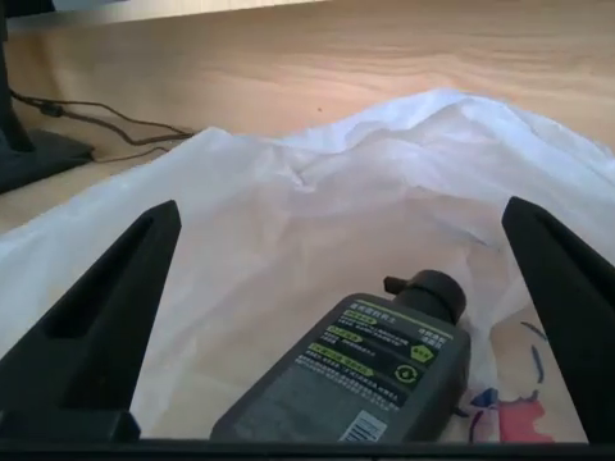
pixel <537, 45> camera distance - 30.2 centimetres
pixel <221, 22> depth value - 45.8 centimetres
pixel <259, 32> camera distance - 43.6 centimetres
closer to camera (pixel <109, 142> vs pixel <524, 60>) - pixel <524, 60>
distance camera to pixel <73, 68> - 66.8 centimetres
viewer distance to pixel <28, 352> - 7.1 centimetres
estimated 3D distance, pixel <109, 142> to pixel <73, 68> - 19.0 centimetres
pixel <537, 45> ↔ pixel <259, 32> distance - 26.7 centimetres
